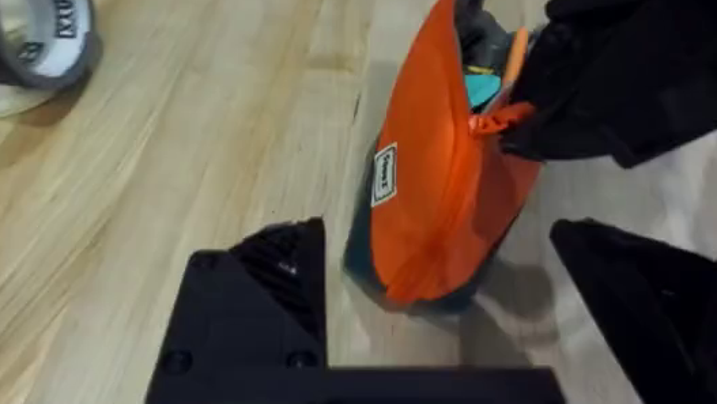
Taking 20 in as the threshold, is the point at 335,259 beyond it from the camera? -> No.
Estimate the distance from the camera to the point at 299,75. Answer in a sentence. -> By my estimate, the point at 299,75 is 15.1 in from the camera.
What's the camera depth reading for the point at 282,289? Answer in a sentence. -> Looking through the camera, the point at 282,289 is about 4.9 in away.
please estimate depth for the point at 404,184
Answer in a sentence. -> The point at 404,184 lies at roughly 10.6 in from the camera.
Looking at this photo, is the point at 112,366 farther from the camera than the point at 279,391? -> Yes.
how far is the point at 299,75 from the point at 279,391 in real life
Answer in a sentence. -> The distance separating the point at 279,391 and the point at 299,75 is roughly 12.6 in.
